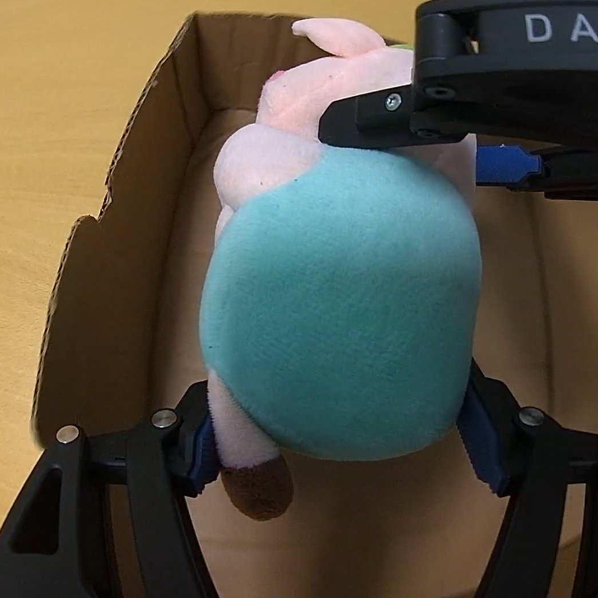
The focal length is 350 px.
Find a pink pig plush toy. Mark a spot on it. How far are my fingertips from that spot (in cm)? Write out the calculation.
Where the fingertips would meet: pixel (344, 342), depth ≈ 13.1 cm
Pink pig plush toy: pixel (342, 288), depth ≈ 8.2 cm
Forward = object depth - fingertip depth = 8.2 - 13.1 = -4.9 cm
Right of the fingertips ≈ 0.0 cm
Down from the fingertips ≈ -2.6 cm
Total distance = √(forward² + right² + down²) = √((-4.9)² + 0.0² + (-2.6)²) = 5.5 cm
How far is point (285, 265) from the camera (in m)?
0.082
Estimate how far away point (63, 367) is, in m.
0.088
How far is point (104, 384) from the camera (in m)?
0.114
